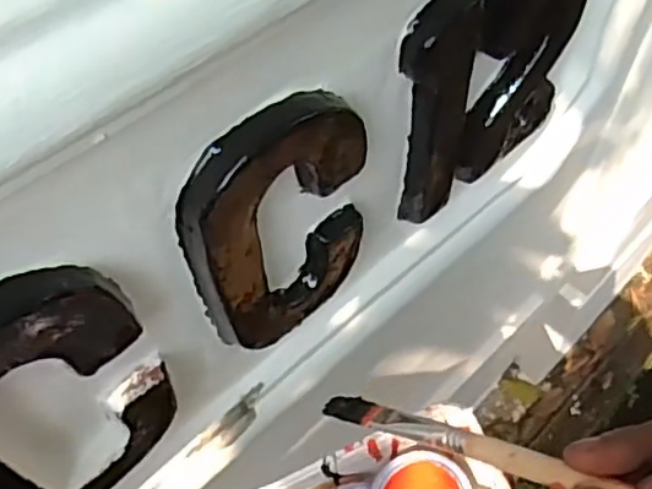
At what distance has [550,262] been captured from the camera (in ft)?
3.460

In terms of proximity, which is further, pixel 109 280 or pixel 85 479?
pixel 85 479

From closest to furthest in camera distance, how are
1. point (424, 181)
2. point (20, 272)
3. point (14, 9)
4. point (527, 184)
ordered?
point (14, 9) → point (20, 272) → point (424, 181) → point (527, 184)

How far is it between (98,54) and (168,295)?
0.183m

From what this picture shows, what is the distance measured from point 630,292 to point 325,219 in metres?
1.264

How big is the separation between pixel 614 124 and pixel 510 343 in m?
0.730

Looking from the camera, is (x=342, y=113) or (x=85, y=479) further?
(x=85, y=479)

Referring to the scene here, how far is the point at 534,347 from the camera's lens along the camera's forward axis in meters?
1.449

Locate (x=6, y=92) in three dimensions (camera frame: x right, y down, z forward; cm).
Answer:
(-9.0, -4.4, 22.7)

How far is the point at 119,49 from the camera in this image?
0.793 ft

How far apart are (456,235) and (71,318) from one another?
0.351m

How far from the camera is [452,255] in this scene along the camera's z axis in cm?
62.5

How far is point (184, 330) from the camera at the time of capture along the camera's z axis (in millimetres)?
436

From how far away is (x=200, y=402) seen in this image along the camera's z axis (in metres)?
0.504

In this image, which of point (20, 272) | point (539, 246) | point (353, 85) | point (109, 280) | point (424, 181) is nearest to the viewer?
point (20, 272)

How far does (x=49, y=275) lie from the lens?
0.326m

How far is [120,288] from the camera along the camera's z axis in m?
0.367

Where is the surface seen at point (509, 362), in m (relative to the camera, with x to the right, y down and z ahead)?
(0.370, 0.237, 1.463)

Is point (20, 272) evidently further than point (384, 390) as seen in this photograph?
No

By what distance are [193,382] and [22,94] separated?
0.286 m

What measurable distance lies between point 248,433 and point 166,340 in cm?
14.2

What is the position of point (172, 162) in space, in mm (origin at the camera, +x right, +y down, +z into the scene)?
(-65, -36, 336)

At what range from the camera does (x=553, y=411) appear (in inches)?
56.88
